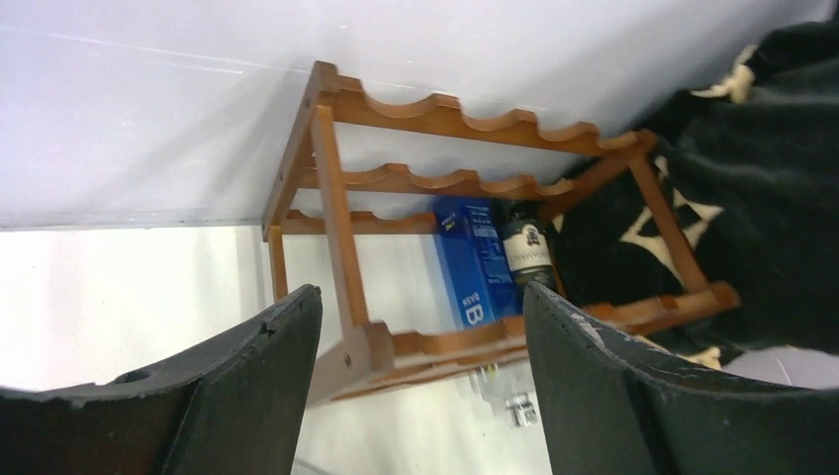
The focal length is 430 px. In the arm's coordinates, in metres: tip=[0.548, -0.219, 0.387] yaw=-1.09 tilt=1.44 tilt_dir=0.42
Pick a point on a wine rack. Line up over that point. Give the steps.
Wine rack: pixel (380, 360)
Spot straight below the gripper: (260, 427)
Gap right in the image ≈ 0.026 m
Gap up in the image ≈ 0.005 m
Image right, in the arm's axes = (cos(yaw), sin(yaw)) = (cos(-1.09), sin(-1.09)) = (0.462, -0.887)
Image up, in the arm's axes = (-sin(yaw), cos(yaw)) = (0.887, 0.462)
Move = gap right × image right + gap up × image up = 0.026 × (0.462, -0.887) + 0.005 × (0.887, 0.462) = (0.016, -0.021) m
Goal = tip + move = (0.548, -0.219) + (0.016, -0.021) = (0.564, -0.240) m
Distance to move = √(0.016² + (-0.021)²) = 0.026 m
Lined up before moving (within 0.02 m)? 0.026 ≥ 0.02, so no
